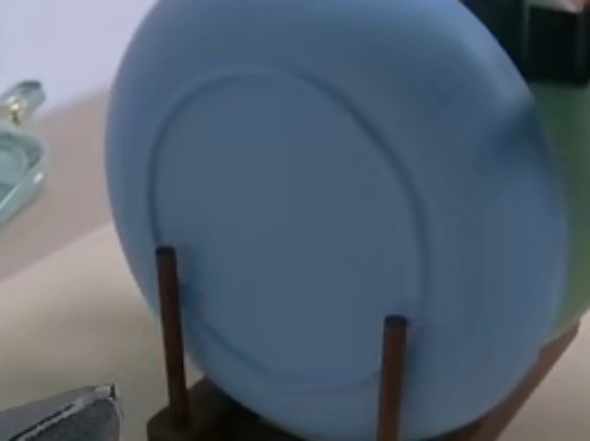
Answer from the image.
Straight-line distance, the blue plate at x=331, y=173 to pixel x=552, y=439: 7.0 inches.
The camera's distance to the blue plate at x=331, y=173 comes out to 11.3 inches.
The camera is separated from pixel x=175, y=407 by 14.2 inches.
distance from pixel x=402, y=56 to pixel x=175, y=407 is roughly 6.8 inches
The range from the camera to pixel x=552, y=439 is 15.1 inches.
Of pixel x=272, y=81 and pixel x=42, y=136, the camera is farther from pixel x=42, y=136.
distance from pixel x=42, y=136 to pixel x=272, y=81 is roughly 20.5 inches
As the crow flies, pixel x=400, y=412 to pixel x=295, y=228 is 2.8 inches.
